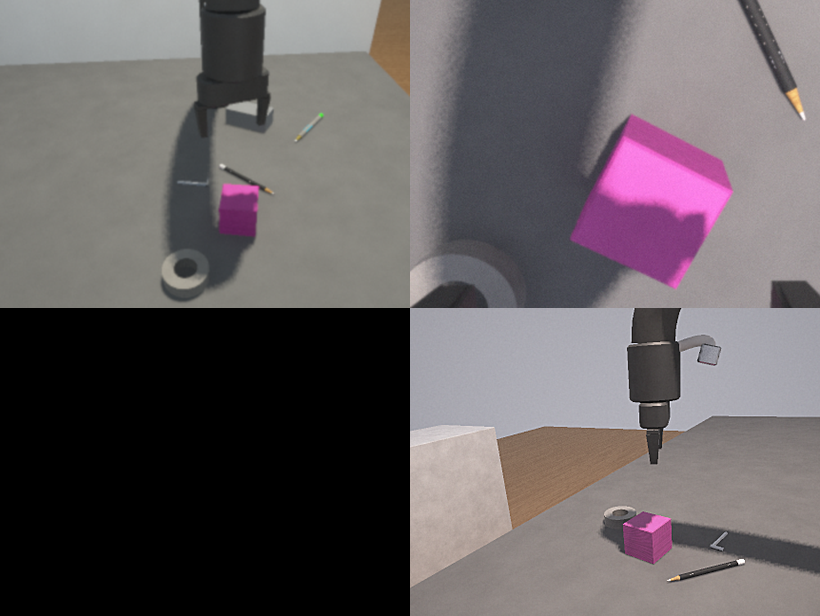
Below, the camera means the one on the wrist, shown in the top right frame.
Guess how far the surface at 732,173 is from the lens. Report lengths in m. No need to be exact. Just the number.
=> 0.29
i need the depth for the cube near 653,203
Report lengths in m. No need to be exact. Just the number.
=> 0.24
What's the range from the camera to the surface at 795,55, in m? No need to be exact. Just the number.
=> 0.27
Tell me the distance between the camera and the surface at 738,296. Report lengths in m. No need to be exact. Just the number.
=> 0.31
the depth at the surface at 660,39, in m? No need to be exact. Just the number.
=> 0.28
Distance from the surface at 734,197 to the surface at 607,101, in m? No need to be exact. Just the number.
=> 0.09
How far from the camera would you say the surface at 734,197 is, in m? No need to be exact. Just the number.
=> 0.29
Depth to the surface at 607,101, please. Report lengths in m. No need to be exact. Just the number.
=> 0.29
